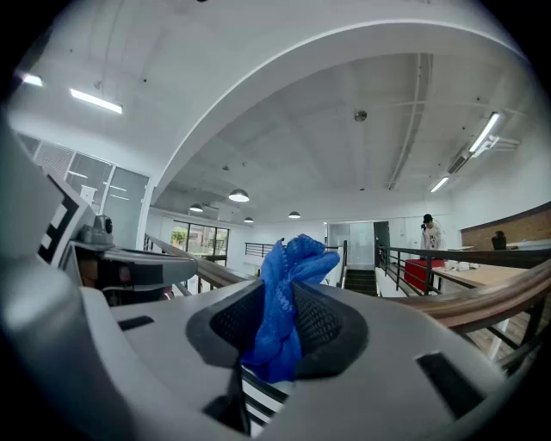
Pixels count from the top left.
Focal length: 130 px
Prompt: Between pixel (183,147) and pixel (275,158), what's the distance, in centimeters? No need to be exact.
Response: 294 cm

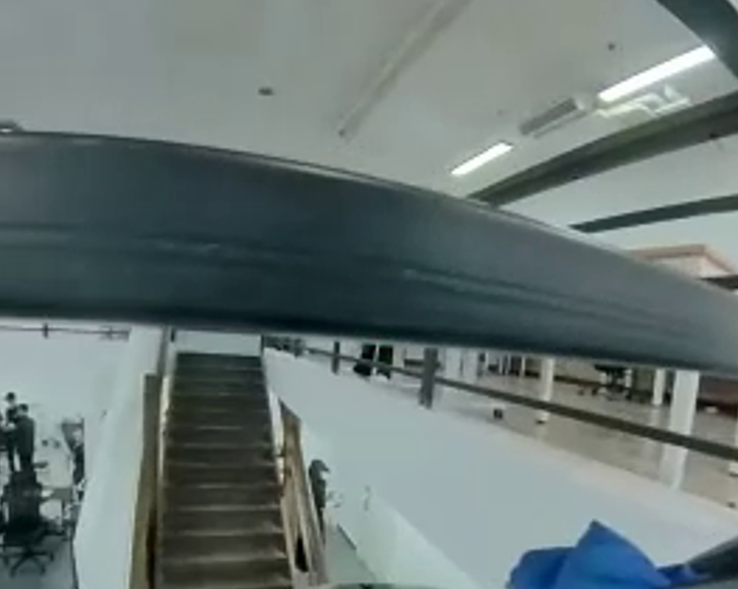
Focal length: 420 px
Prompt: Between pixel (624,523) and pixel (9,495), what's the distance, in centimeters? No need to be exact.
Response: 634 cm

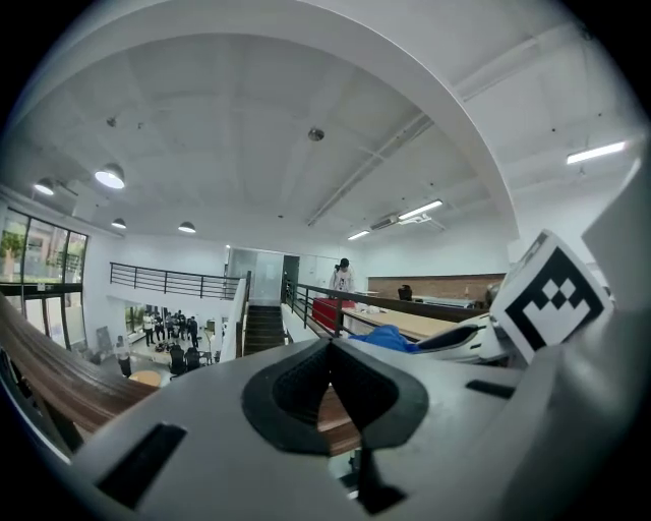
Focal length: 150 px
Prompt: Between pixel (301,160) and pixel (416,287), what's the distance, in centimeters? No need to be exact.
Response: 499 cm

